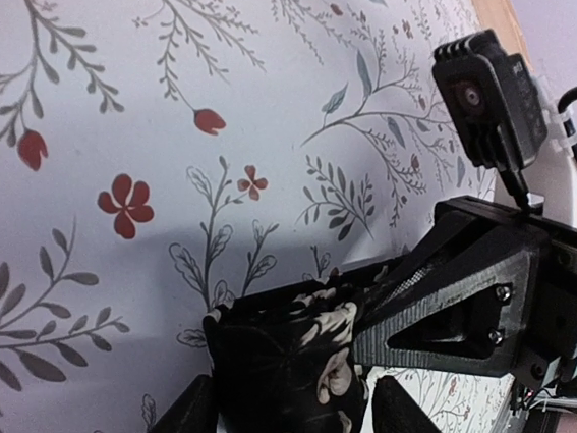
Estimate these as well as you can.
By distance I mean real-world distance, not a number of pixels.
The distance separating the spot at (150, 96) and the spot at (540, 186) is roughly 164 mm.
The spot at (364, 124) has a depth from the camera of 172 mm.
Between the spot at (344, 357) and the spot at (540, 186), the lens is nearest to the spot at (344, 357).
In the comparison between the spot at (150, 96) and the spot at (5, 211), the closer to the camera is the spot at (5, 211).
